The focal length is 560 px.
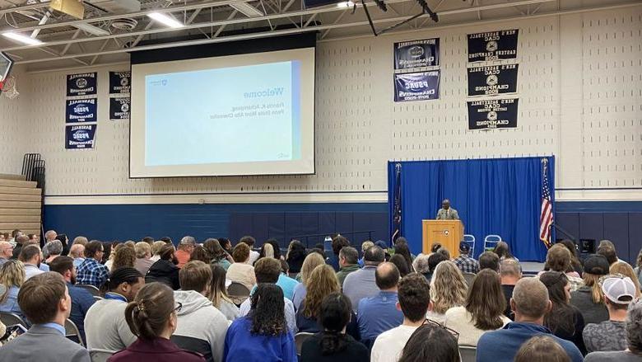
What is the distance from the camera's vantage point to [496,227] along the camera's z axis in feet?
43.9

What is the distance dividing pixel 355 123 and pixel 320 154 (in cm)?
127

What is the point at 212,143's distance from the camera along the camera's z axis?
52.0 feet

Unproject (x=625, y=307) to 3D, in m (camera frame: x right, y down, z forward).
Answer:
(1.62, 0.67, 2.96)

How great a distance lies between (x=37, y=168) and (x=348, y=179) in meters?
11.0

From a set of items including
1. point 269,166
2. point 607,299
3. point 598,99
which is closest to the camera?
point 607,299

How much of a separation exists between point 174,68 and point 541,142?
10387 millimetres

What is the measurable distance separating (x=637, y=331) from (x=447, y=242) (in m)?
9.08

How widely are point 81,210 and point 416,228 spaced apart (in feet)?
36.1

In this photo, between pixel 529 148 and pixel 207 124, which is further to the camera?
pixel 207 124

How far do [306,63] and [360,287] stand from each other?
10591 mm

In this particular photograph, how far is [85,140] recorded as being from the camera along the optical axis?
18.3m

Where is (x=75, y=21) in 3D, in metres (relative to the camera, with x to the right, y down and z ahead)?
(-6.22, -4.02, 14.16)

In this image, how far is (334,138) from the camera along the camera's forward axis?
15.1 m

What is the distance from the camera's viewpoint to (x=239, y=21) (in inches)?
544

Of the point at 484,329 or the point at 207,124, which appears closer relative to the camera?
the point at 484,329

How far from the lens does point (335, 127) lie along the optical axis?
15070 millimetres

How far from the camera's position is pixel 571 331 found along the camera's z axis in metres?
3.48

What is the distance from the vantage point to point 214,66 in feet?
52.5

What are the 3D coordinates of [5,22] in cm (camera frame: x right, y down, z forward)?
(-922, -462, 1634)

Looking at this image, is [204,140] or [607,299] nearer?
[607,299]

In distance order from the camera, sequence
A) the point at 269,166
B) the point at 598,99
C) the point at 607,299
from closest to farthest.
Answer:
the point at 607,299
the point at 598,99
the point at 269,166

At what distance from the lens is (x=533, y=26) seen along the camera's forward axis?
13328 mm
